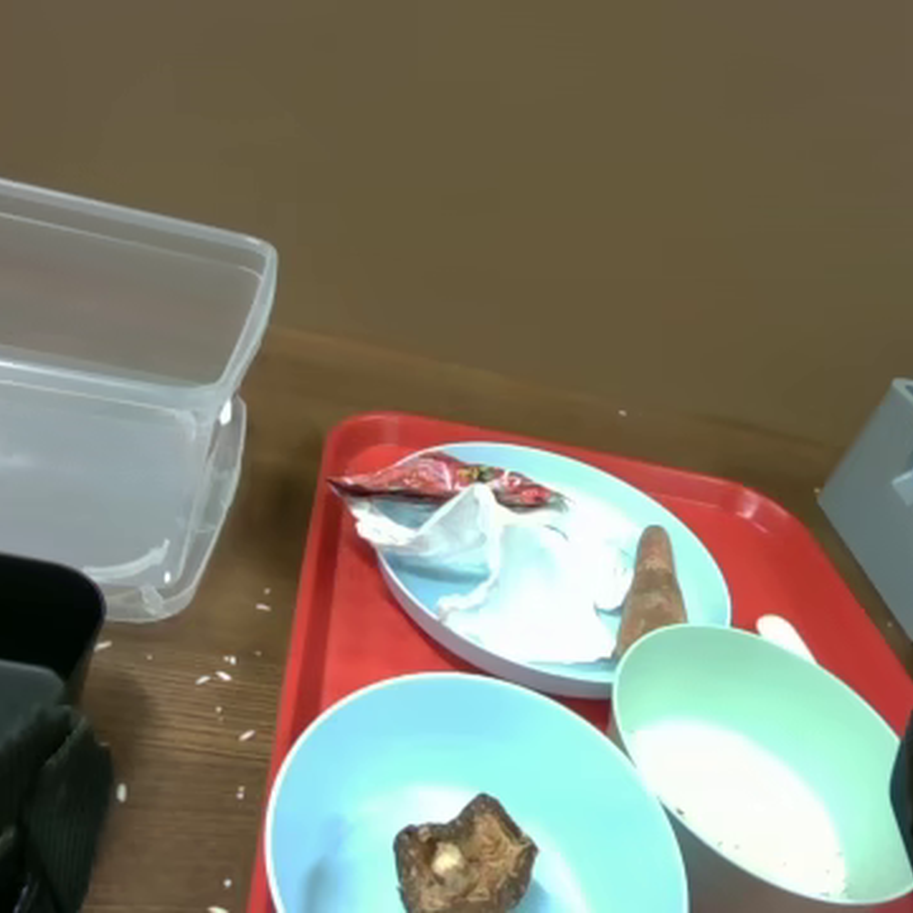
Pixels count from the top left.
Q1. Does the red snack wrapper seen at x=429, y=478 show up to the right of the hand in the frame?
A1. nope

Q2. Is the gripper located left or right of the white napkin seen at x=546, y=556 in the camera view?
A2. left

